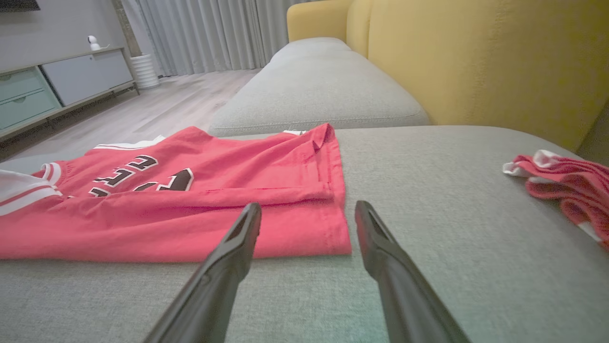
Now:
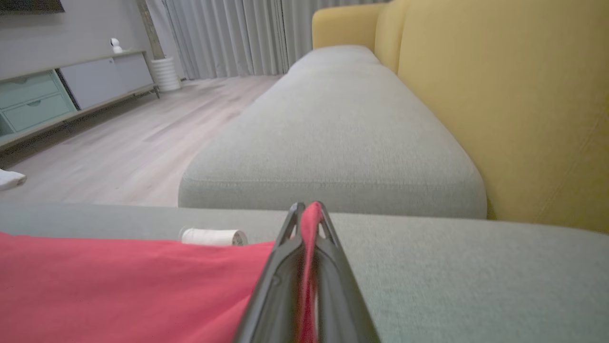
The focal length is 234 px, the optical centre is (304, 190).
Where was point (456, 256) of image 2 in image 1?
[402, 131]
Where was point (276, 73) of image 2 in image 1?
[253, 67]
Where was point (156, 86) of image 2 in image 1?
[135, 83]
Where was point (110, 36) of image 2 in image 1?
[86, 34]
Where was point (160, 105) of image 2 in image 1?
[142, 100]
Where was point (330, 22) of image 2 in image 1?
[304, 16]
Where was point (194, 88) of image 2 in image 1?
[174, 84]
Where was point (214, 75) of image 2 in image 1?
[191, 71]
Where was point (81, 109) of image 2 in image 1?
[65, 106]
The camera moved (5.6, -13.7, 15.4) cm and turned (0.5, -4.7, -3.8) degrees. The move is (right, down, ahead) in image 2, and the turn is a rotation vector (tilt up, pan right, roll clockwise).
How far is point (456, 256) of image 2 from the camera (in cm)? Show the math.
Same point in image 1: (402, 131)
Lens distortion: small
With the camera's turn undone = (402, 131) rotated by (-0.5, 4.7, 3.8) degrees = (429, 138)
Parallax in y = 138 - 256 = -118 px
Pixels from centre = 138 - 190 = -52 px
Depth = (focal length * move down - pixels from centre * move ahead) / parallax = (234 * (-13.7) - (-52) * 15.4) / (-118) = (-3205.8 - (-800.8)) / (-118) = -2405 / (-118) = 20.4 cm
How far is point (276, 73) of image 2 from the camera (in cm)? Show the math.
Same point in image 1: (253, 67)
Lens distortion: small
With the camera's turn undone = (253, 67) rotated by (-0.5, 4.7, 3.8) degrees = (281, 69)
Parallax in x = 281 - 276 = 5 px, too small to triangulate
Depth by eye ≈ 323.9 cm
